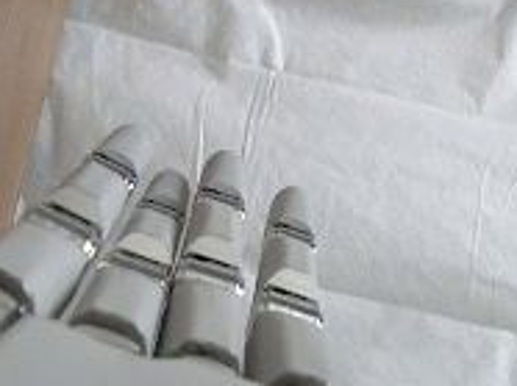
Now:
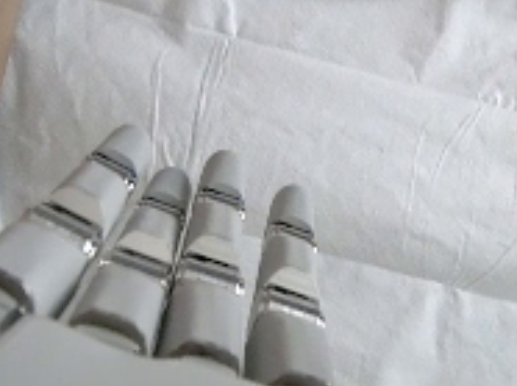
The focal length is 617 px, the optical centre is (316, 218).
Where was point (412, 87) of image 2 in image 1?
[473, 118]
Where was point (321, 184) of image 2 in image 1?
[378, 226]
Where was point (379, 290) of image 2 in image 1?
[445, 342]
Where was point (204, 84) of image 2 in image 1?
[249, 122]
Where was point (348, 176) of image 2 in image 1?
[408, 217]
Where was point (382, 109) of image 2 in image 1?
[442, 143]
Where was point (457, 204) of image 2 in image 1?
out of view
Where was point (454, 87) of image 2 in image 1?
out of view
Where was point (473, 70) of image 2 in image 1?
out of view
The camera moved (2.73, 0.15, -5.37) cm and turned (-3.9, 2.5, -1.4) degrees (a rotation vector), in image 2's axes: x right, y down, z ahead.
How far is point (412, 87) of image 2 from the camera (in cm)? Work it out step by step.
In image 1: (473, 118)
Lens distortion: small, but non-square pixels can throw off triangulation
Estimated depth ≈ 64.7 cm
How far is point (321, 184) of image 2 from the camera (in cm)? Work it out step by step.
In image 1: (378, 226)
Lens distortion: small
Corrected for the turn = (378, 226) rotated by (3.9, -2.5, 1.4) degrees = (351, 185)
Shift in x = 351 − 321 = 30 px
Pixels from centre = 351 − 316 = 35 px
Depth = (focal length × move right − pixels from centre × move ahead) ÷ shift = (617 × 2.73 − 35 × (-5.37)) ÷ 30 = (1684.41 − (-187.95)) ÷ 30 = 1872.36 ÷ 30 = 62.4 cm
